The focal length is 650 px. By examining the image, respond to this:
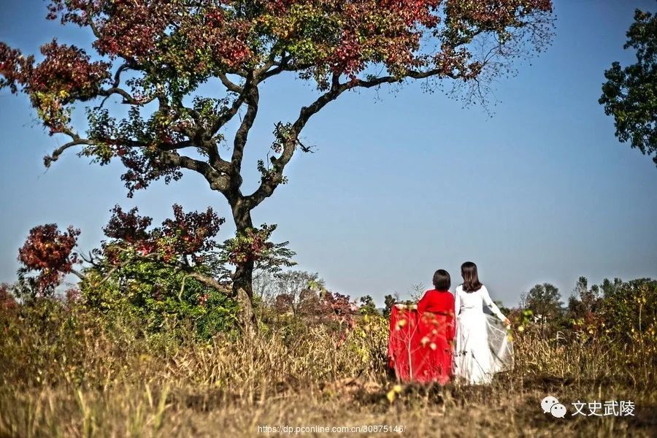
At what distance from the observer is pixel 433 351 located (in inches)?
333

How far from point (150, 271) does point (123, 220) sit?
16.1 ft

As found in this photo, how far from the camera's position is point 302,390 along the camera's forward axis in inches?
283

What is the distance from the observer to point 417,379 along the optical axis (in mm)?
8312

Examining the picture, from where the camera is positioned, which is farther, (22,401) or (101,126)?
(101,126)

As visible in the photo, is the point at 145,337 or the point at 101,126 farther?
the point at 101,126

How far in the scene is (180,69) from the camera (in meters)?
10.4

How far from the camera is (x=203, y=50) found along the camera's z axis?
10508mm

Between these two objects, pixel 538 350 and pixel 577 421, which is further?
pixel 538 350

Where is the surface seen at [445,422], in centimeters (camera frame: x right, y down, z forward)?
(110, 190, 607)

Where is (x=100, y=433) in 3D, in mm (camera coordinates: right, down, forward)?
(-1837, 1725, 5223)

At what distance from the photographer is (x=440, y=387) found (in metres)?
7.45

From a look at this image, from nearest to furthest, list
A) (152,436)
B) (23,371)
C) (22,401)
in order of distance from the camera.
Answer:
1. (152,436)
2. (22,401)
3. (23,371)

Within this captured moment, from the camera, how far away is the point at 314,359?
934cm

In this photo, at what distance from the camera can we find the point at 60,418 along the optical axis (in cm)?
552

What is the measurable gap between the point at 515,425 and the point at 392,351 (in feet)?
8.01

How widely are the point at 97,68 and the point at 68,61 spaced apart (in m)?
0.47

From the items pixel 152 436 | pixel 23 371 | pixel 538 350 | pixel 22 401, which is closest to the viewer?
pixel 152 436

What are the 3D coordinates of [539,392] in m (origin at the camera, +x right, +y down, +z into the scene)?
(2.56, 2.11, 7.89)

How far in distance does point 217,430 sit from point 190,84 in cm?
692

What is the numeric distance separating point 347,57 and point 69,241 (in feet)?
18.7

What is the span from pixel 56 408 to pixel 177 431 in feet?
4.12

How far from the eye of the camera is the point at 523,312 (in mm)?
7023
